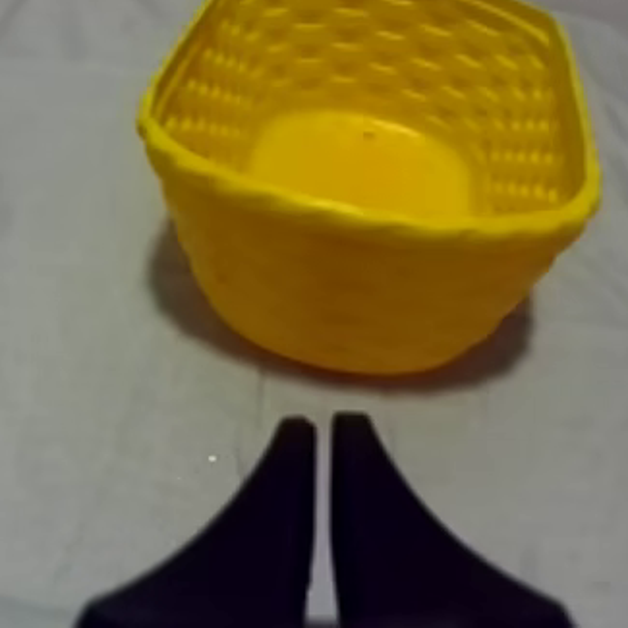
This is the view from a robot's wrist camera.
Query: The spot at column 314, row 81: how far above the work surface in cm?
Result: Its height is 2.4 centimetres.
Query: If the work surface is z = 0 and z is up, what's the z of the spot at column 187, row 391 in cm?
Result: Its height is 0.0 centimetres.
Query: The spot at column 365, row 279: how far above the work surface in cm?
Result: It's 7.5 centimetres up.
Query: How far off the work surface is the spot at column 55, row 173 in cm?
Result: Its height is 0.0 centimetres.
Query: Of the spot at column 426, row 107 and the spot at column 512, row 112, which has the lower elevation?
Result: The spot at column 426, row 107 is lower.
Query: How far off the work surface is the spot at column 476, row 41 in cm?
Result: It's 7.1 centimetres up.
